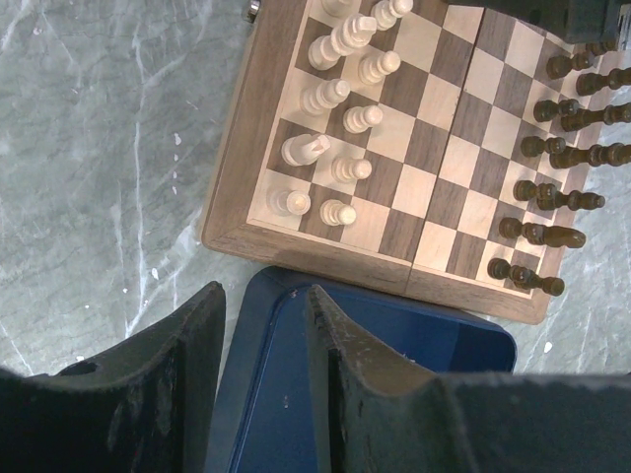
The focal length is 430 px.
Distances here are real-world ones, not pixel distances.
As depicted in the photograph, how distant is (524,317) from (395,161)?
0.576 ft

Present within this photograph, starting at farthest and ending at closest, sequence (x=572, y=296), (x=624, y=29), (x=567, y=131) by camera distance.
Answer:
1. (x=572, y=296)
2. (x=567, y=131)
3. (x=624, y=29)

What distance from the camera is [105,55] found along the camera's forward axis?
229 millimetres

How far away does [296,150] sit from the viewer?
0.239 metres

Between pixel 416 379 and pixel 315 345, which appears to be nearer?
pixel 416 379

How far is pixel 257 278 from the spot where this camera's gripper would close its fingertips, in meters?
0.126

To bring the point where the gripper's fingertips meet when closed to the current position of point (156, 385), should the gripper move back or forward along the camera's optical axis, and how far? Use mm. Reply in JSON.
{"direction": "back", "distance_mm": 79}

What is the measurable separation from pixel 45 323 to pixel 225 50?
193mm

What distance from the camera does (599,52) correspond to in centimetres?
33.8

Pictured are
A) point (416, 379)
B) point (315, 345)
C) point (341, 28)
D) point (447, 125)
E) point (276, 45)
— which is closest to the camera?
point (416, 379)

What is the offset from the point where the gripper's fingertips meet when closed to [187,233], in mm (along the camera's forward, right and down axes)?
(111, -61, -21)

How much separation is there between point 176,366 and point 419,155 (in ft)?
0.798

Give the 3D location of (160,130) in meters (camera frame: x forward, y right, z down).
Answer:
(0.245, -0.092, -0.063)

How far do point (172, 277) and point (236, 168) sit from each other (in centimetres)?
7.9

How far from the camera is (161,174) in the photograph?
249 millimetres

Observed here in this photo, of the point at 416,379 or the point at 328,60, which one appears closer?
the point at 416,379

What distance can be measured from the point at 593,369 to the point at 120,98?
1.576ft

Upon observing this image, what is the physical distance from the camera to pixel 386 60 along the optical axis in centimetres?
24.4

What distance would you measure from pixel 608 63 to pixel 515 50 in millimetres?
98

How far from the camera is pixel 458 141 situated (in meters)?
0.303

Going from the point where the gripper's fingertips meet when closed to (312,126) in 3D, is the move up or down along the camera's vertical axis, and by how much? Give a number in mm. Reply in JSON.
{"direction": "up", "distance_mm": 85}

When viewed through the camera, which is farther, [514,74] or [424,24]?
[514,74]

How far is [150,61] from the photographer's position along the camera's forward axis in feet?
0.782

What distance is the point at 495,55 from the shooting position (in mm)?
306

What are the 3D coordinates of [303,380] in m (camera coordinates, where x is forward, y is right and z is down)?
(0.303, -0.009, 0.103)

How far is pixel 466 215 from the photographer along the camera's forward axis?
1.029ft

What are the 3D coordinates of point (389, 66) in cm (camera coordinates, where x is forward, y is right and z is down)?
(24.6, 4.2, -9.7)
